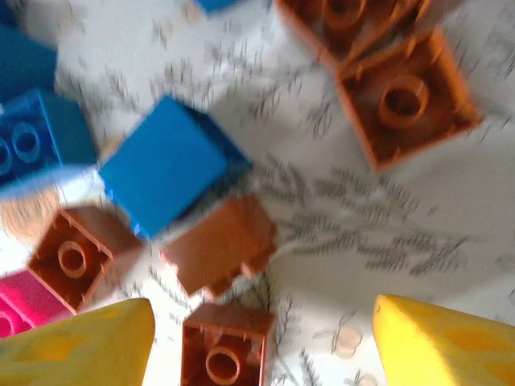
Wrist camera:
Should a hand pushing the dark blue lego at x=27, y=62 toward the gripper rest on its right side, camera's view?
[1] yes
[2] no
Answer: 2
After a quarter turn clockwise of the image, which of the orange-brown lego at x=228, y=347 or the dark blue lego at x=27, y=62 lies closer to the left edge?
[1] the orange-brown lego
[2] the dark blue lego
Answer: 1
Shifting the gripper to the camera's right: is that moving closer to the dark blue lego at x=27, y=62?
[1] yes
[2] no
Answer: 2
